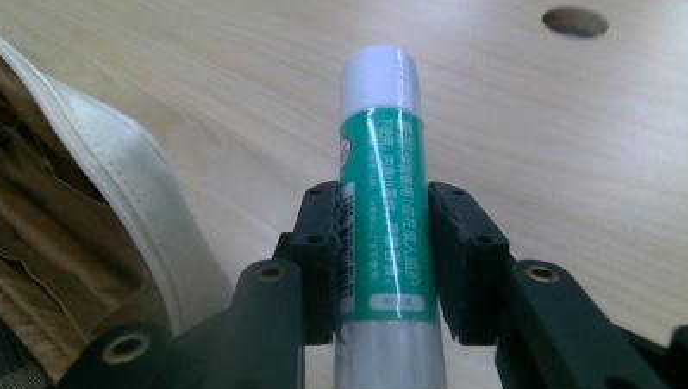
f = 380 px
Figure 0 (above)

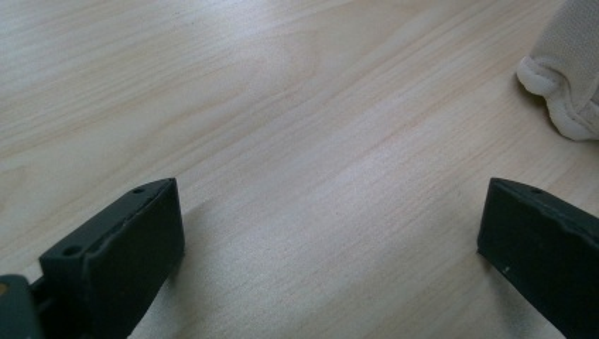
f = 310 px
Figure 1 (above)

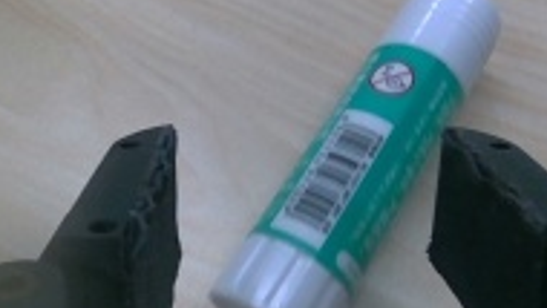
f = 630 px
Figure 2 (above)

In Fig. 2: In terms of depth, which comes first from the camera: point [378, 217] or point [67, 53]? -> point [378, 217]
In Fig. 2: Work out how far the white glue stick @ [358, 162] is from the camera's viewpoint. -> 13.3 cm
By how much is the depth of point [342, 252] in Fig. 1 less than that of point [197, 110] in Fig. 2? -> 7.3 cm
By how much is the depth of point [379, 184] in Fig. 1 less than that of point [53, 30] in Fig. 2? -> 7.7 cm
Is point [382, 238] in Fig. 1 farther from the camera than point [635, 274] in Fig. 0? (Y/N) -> N
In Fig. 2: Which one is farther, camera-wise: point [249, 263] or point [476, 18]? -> point [476, 18]
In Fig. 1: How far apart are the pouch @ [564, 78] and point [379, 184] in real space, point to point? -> 7.8 cm
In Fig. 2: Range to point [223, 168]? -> 16.3 cm
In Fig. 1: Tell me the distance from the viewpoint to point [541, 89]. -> 11.8 cm
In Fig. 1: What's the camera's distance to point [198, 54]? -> 13.9 cm
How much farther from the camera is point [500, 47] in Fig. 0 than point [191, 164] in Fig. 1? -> 17.2 cm
